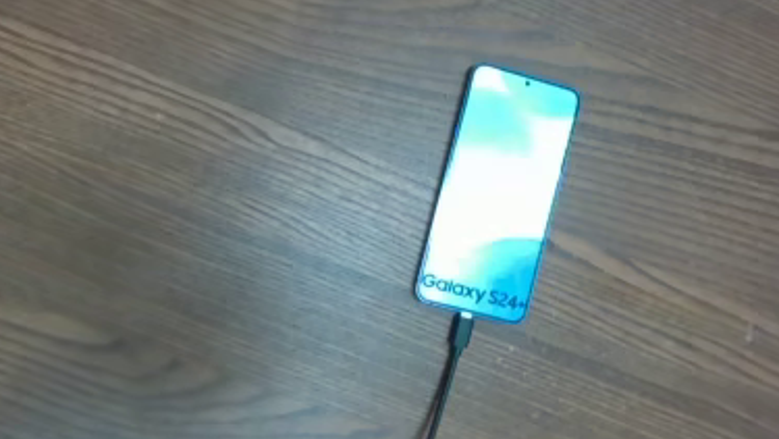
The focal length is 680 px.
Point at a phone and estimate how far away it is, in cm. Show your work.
Position in the image: (516, 111)
Edges: (467, 311), (527, 77)
Size in the image = sqrt((527 - 467)^2 + (311 - 77)^2) = 242 px
Physical size: about 15.4 cm
Distance from the camera = focal length * physical size / size in the image = 680 * 15.4 / 242 = 43.3 cm
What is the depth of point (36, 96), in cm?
41.3
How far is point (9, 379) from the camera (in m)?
0.417
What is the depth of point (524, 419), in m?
0.449
